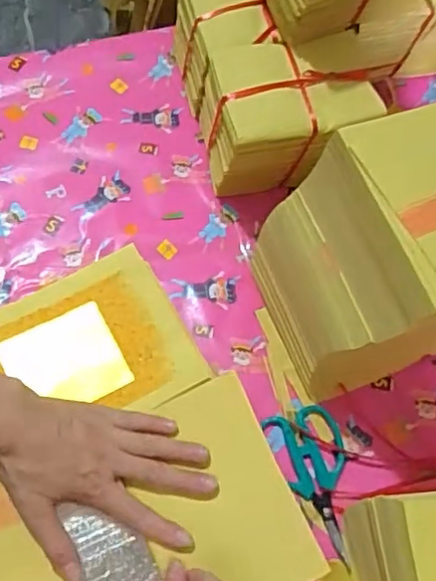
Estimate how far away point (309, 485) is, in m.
0.588
